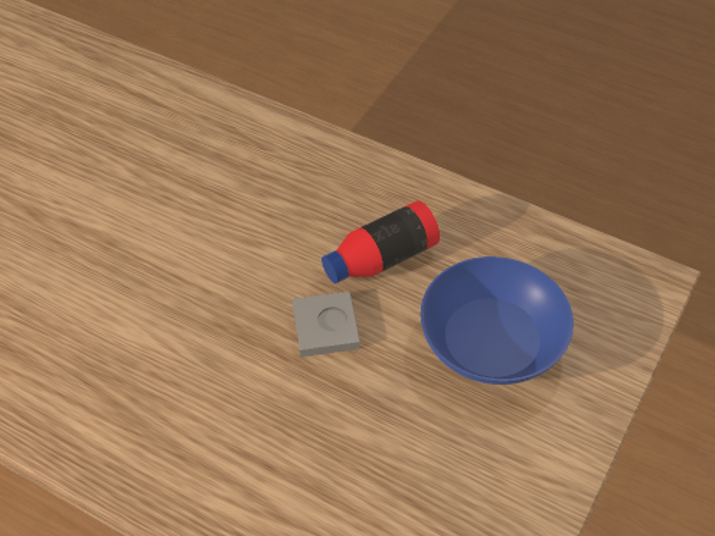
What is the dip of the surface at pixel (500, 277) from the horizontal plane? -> 53°.
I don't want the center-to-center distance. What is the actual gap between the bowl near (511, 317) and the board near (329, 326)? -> 0.062 m.
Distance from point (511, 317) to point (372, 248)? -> 0.150 m.
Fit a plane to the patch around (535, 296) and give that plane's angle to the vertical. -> 41°.
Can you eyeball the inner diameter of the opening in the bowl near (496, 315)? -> 0.138 m.
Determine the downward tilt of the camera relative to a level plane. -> 51°.
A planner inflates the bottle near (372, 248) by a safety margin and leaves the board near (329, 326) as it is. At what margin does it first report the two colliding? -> 0.009 m.
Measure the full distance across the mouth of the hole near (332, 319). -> 0.029 m.
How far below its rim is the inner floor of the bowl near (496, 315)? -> 0.034 m.
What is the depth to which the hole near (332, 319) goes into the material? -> 0.003 m.
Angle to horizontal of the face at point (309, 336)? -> 0°.
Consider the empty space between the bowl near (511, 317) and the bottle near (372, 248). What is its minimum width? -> 0.047 m.
